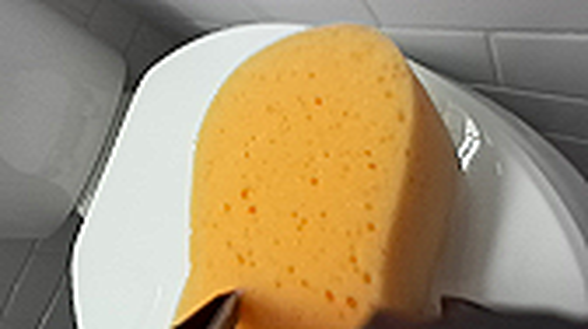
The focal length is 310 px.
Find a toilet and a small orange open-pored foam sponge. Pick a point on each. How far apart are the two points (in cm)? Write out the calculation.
Toilet: at (516, 260), depth: about 12.4 cm
Small orange open-pored foam sponge: at (327, 166), depth: about 11.3 cm
Offset in the image plane: about 8.7 cm
Depth offset = 12.4 - 11.3 = 1.1 cm
Total distance = sqrt(offset in the image plane^2 + depth offset^2) = sqrt(8.7^2 + 1.1^2) = 8.8 cm
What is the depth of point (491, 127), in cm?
14.3
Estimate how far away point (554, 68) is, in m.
0.206
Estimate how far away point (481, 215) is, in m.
0.134
